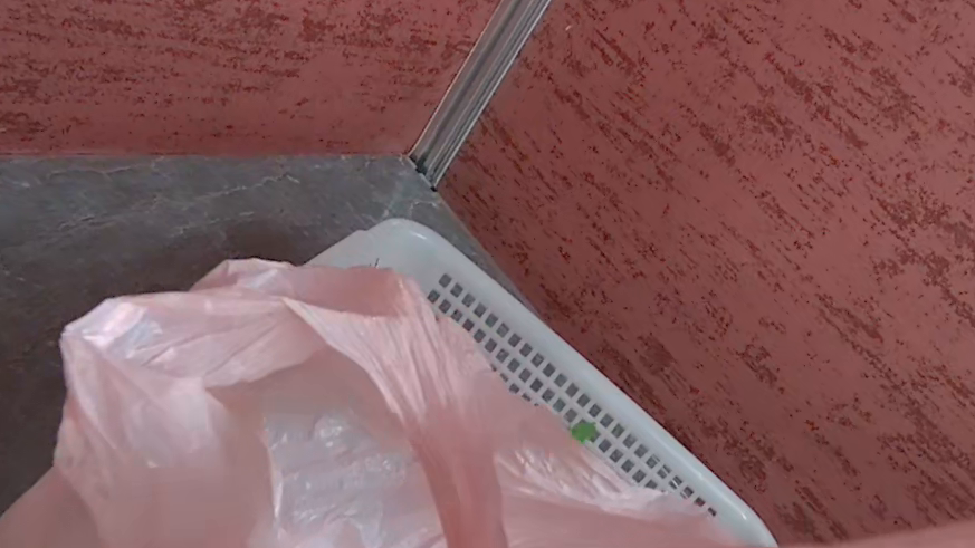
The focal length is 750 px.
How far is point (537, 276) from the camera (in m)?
0.846
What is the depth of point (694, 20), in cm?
71.1
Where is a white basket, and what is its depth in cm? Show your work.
Position in the image: (546, 373)
Edge pixels: (355, 234), (734, 494)
Size in the image = sqrt((734 - 355)^2 + (494 - 234)^2) = 460 px
Real size ≈ 30.8 cm
Distance from the camera = focal length * real size / size in the image = 750 * 30.8 / 460 = 50.2 cm
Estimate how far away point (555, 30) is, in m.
0.791
